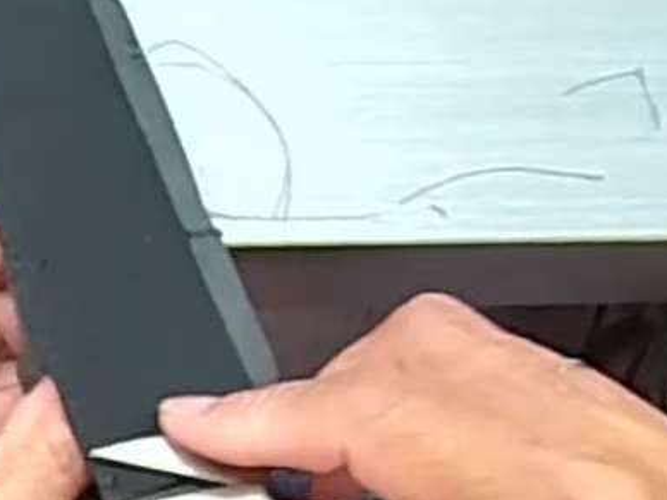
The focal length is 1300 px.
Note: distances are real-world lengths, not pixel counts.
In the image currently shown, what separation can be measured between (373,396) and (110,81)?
4.26 inches

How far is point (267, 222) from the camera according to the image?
1.027ft

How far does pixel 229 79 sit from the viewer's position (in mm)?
317

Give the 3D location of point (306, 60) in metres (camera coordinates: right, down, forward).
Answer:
(-0.007, -0.047, 0.322)

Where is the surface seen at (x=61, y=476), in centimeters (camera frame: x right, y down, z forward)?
(-5.2, 4.3, 24.5)

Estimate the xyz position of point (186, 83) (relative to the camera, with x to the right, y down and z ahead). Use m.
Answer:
(-0.036, -0.040, 0.314)

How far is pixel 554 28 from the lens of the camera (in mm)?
332

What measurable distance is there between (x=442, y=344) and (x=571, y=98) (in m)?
0.11

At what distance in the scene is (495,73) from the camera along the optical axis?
32.8cm

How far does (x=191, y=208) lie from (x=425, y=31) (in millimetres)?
84

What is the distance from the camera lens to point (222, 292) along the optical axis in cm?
27.4

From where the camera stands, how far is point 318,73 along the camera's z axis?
32.2cm

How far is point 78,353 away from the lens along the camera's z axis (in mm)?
257

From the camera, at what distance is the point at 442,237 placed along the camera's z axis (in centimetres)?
31.7

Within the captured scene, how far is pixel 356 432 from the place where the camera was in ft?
0.72

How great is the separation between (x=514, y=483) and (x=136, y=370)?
0.277ft
